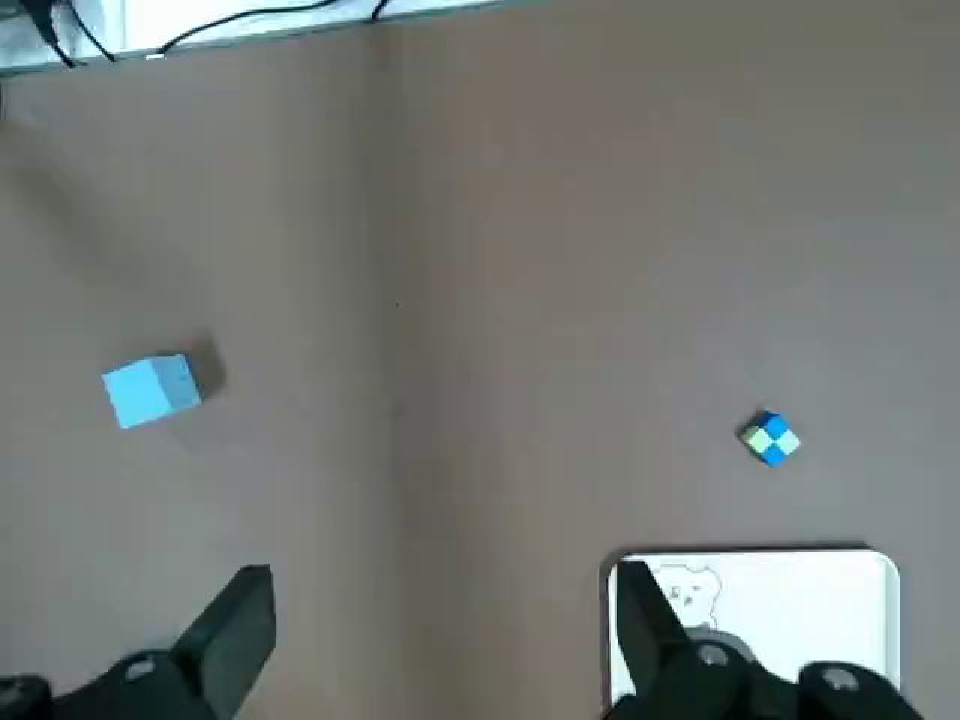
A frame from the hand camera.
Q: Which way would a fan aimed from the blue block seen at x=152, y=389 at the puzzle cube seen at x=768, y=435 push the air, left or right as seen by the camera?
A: right
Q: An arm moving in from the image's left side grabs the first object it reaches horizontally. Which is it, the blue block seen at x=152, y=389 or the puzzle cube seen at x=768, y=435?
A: the blue block
